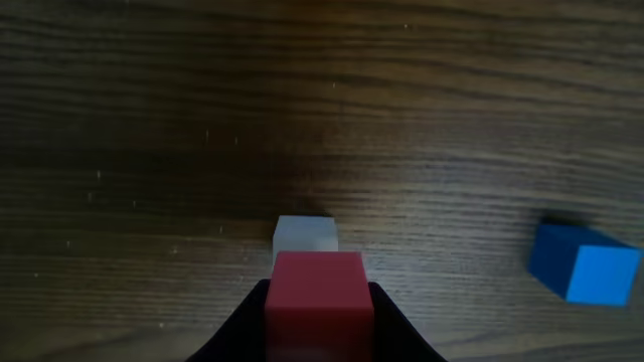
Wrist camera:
Compute the depth of the point at (176, 50) in camera coordinates. No need to be exact. -> approx. 140 mm
is the point at (433, 102) closer than 300 mm to the camera
True or false? -> true
The point at (92, 167) is less than 230 mm from camera, true? True or false? -> true
